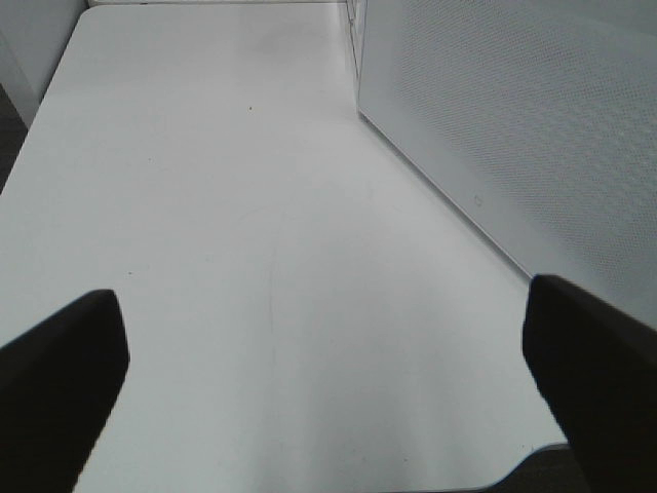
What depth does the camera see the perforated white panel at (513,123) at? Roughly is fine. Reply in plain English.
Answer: Relative to the camera, the perforated white panel at (513,123) sits at a depth of 35 centimeters.
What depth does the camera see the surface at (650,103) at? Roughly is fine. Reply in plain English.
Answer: Relative to the camera, the surface at (650,103) sits at a depth of 26 centimeters.
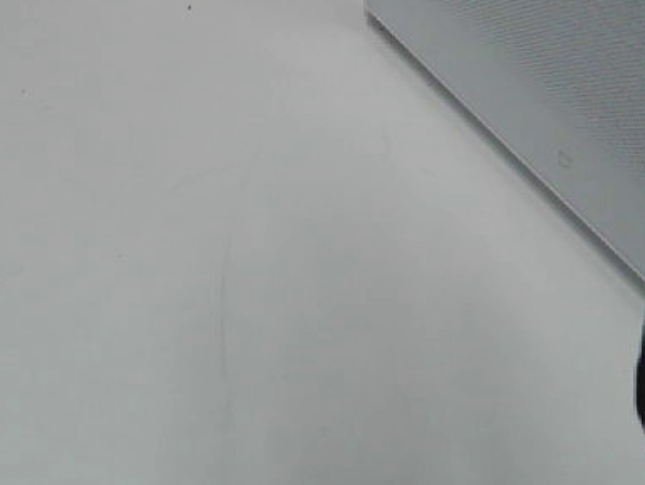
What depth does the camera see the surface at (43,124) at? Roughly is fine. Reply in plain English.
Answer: Relative to the camera, the surface at (43,124) sits at a depth of 48 centimeters.
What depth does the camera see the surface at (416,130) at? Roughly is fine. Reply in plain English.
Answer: Relative to the camera, the surface at (416,130) sits at a depth of 48 centimeters.
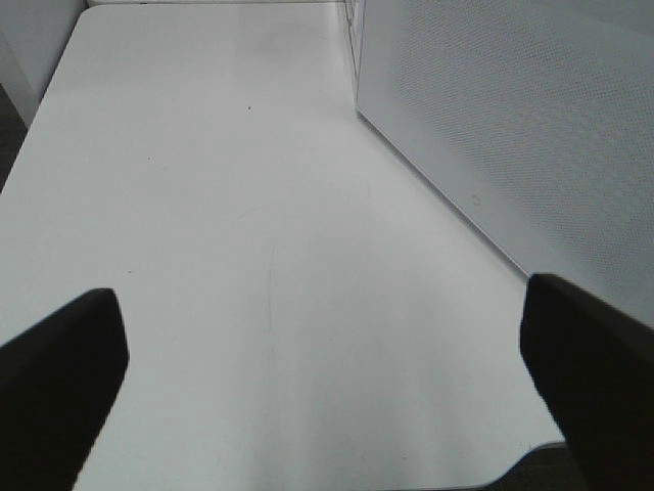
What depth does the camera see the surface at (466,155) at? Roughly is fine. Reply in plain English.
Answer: Relative to the camera, the surface at (466,155) sits at a depth of 41 centimeters.
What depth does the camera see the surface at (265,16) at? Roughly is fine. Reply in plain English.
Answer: Relative to the camera, the surface at (265,16) sits at a depth of 66 centimeters.
